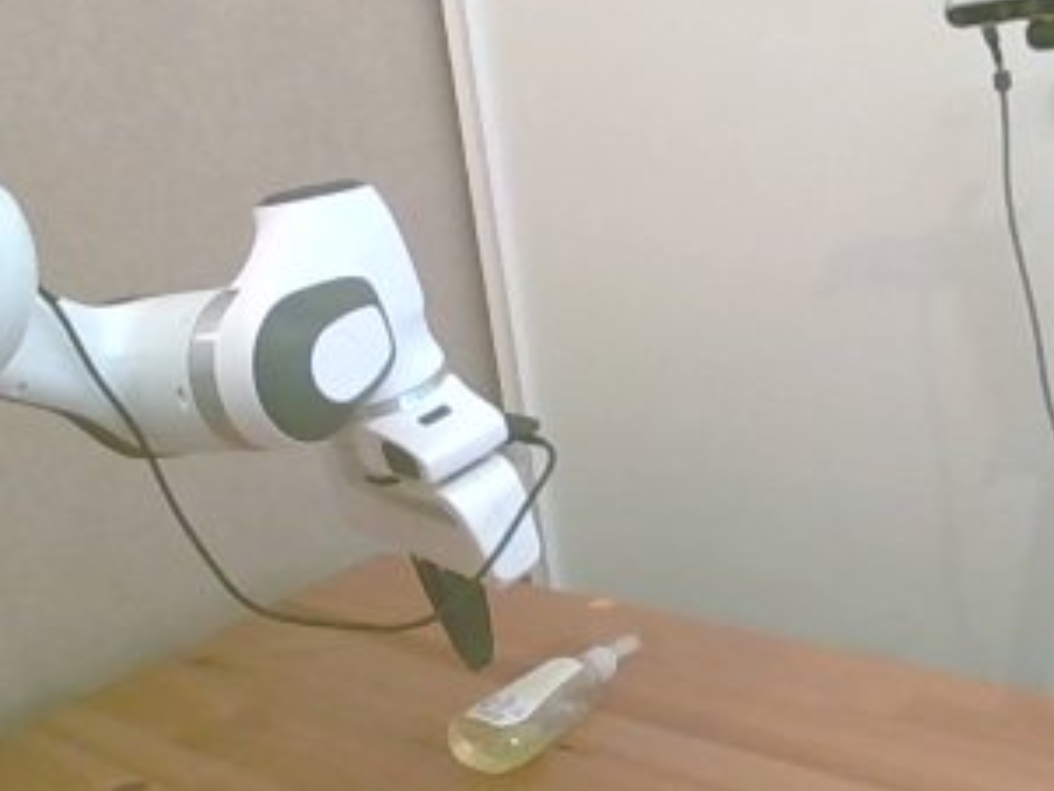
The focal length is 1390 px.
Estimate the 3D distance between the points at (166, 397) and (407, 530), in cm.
20.2
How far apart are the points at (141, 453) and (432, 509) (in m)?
0.178
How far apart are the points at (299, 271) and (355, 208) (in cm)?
5.8
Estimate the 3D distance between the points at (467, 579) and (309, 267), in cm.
25.1
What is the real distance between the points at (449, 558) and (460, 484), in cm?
7.3
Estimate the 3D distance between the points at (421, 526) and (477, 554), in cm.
6.5
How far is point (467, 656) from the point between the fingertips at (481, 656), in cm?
1.4
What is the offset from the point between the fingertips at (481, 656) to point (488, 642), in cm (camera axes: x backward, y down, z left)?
1.0, -1.1, -0.6
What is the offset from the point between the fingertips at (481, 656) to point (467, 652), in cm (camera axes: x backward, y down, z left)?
1.3, -0.5, 0.9
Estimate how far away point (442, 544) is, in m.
0.883
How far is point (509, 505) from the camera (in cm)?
84.2
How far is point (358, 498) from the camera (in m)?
0.960
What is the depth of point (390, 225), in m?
0.837
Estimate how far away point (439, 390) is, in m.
0.865
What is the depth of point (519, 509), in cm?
84.6
